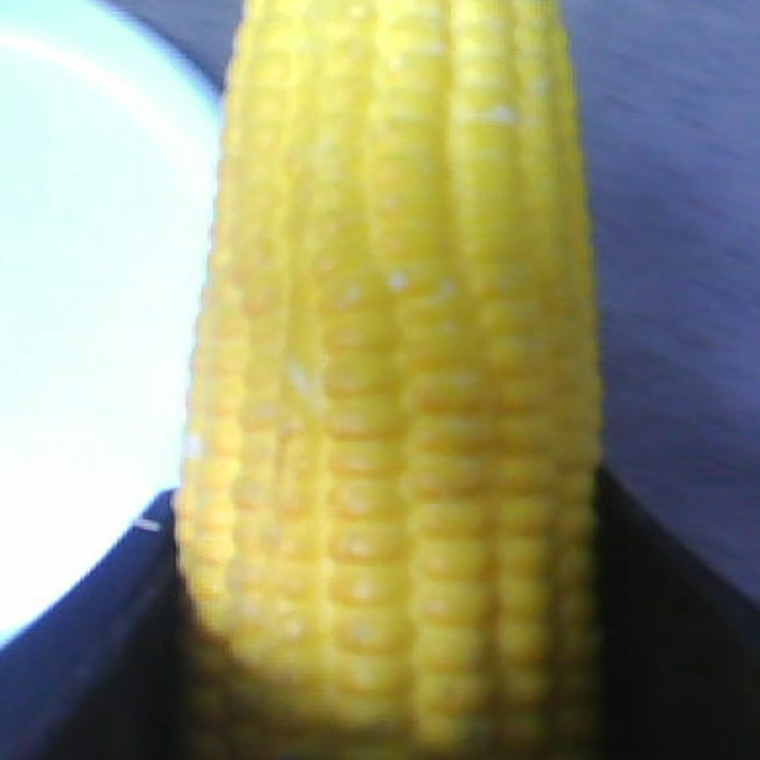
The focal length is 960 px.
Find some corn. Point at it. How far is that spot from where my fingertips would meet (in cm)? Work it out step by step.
Where the fingertips would meet: at (395, 557), depth ≈ 11.7 cm
Corn: at (387, 520), depth ≈ 8.3 cm
Forward = object depth − fingertip depth = 8.3 − 11.7 = -3.4 cm
Right of the fingertips ≈ -0.2 cm
Down from the fingertips ≈ -1.2 cm
Distance = √(forward² + right² + down²) = √((-3.4)² + (-0.2)² + (-1.2)²) = 3.6 cm
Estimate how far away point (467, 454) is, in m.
0.085
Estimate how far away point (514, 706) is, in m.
0.081
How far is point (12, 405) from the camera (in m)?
0.241
